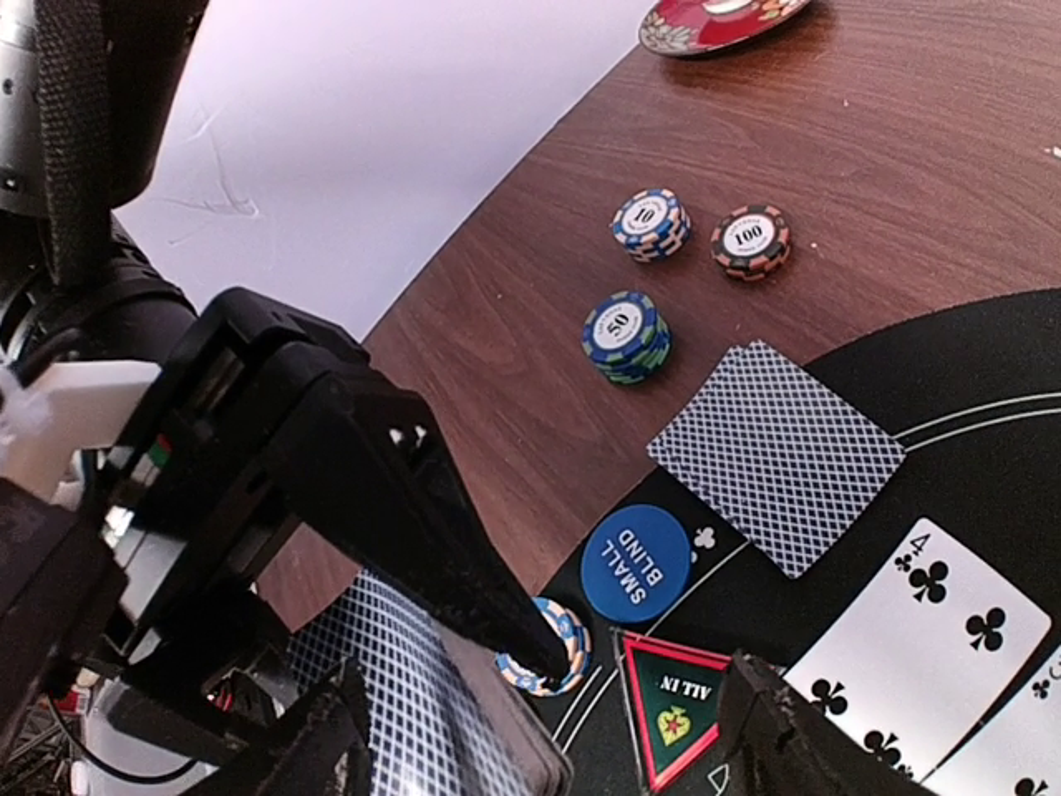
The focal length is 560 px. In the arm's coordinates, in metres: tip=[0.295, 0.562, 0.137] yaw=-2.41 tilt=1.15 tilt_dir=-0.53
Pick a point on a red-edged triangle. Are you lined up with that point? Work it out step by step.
Red-edged triangle: pixel (672, 680)
Going straight down, the gripper lands at: (547, 694)
Error right in the picture ≈ -0.021 m (measured parallel to the ground, though from here the point appears right of the landing spot)
Error up in the picture ≈ 0.014 m
Picture right, in the arm's axes = (cos(yaw), sin(yaw)) = (cos(-2.41), sin(-2.41)) = (-0.744, -0.668)
Picture up, in the arm's axes = (-sin(yaw), cos(yaw)) = (0.668, -0.744)
Move = error right × picture right + error up × picture up = -0.021 × (-0.744, -0.668) + 0.014 × (0.668, -0.744) = (0.025, 0.004) m
Goal = tip + move = (0.295, 0.562) + (0.025, 0.004) = (0.320, 0.566) m
Length of the move = √(0.025² + 0.004²) = 0.025 m
Lined up (within 0.02 m)? 0.025 ≥ 0.02, so no
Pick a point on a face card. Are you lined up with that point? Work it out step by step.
Face card: pixel (925, 647)
Going straight down, the gripper lands at: (547, 694)
Error right in the picture ≈ 0.069 m
Error up in the picture ≈ 0.005 m
Picture right, in the arm's axes = (cos(yaw), sin(yaw)) = (cos(-2.41), sin(-2.41)) = (-0.744, -0.668)
Picture up, in the arm's axes = (-sin(yaw), cos(yaw)) = (0.668, -0.744)
Move = error right × picture right + error up × picture up = 0.069 × (-0.744, -0.668) + 0.005 × (0.668, -0.744) = (-0.048, -0.050) m
Goal = tip + move = (0.295, 0.562) + (-0.048, -0.050) = (0.247, 0.512) m
Length of the move = √((-0.048)² + (-0.050)²) = 0.069 m
Lined up (within 0.02 m)? 0.069 ≥ 0.02, so no
